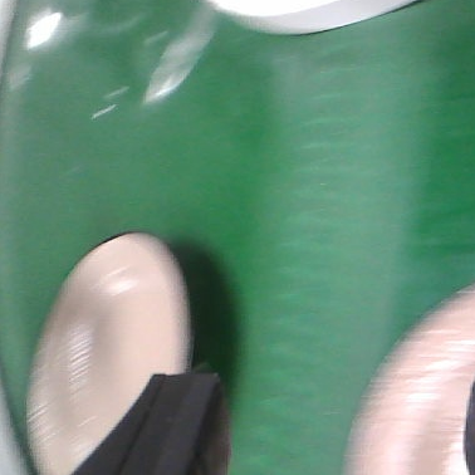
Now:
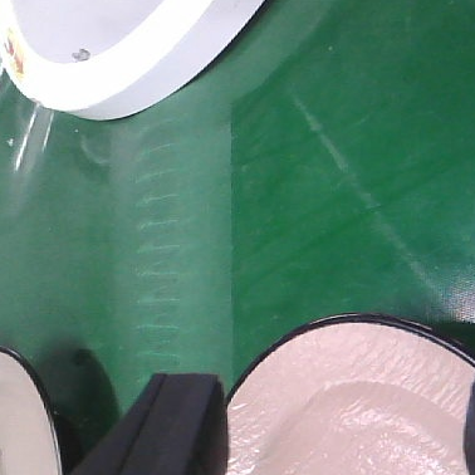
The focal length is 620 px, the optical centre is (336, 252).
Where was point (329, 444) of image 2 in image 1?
out of view
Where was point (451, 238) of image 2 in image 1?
out of view
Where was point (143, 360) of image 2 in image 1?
[287, 276]
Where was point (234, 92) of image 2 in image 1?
[451, 25]
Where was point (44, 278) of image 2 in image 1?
[179, 178]
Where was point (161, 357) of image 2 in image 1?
[310, 277]
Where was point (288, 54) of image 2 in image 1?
out of view
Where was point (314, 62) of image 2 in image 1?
out of view
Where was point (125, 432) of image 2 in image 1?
on the gripper
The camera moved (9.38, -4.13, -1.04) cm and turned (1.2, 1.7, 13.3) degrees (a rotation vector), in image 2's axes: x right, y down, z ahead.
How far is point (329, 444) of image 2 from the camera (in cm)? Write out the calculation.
In image 1: out of view, so can't triangulate
Estimated depth ≈ 29.1 cm
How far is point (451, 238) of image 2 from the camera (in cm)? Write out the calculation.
In image 1: out of view, so can't triangulate
Estimated depth ≈ 28.7 cm
